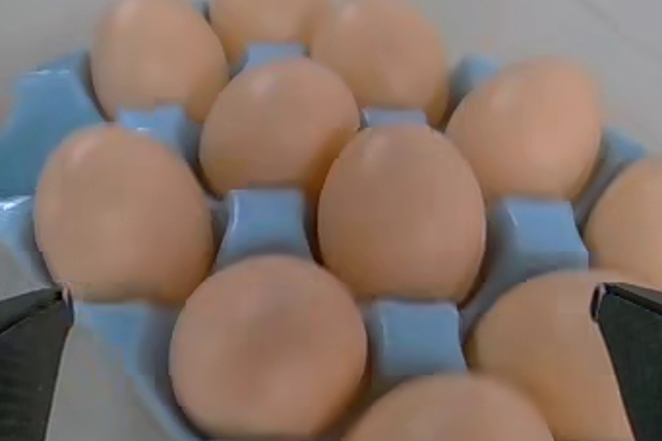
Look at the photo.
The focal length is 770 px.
Prompt: How wide does the hand have to open to take the egg @ (122, 217) (centimeters)?
Response: 4.3 cm.

Prompt: Give me the range from the camera to the egg @ (122, 217). Use centimeters.
Response: 17.7 cm.

